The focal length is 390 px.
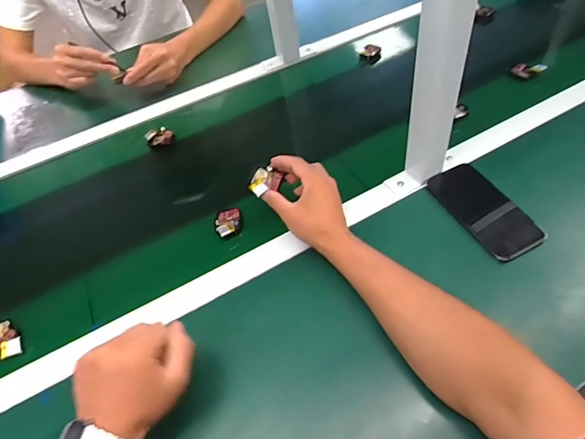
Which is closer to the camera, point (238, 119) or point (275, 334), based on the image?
point (275, 334)

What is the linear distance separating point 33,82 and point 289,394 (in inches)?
34.70

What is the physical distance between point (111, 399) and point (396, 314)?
271mm

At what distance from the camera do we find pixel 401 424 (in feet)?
1.23

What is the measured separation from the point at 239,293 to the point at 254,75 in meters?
0.49

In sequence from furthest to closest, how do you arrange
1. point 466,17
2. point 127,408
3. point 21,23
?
point 21,23
point 466,17
point 127,408

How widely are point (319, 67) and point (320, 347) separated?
24.57 inches

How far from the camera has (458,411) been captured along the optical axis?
1.178 feet

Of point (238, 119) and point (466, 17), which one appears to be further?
point (238, 119)

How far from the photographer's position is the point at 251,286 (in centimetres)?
51.7

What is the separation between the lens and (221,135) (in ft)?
3.48

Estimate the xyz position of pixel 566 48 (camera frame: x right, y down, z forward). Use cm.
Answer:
(75.7, -47.3, 104.4)

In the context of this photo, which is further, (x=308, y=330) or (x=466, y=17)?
(x=308, y=330)

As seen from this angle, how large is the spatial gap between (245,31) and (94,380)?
0.86m

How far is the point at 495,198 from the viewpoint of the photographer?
52.6 cm

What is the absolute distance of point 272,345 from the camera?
0.48 metres

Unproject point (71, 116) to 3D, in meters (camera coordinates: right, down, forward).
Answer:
(-0.438, -0.205, 0.813)

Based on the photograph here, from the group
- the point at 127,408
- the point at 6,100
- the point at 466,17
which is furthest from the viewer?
the point at 6,100

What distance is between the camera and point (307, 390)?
429 millimetres

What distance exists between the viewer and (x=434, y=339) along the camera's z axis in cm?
37.3

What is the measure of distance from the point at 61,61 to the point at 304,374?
699 mm

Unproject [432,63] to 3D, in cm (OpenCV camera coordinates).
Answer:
(15.7, -17.3, 43.0)

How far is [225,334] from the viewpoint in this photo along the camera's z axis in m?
0.50
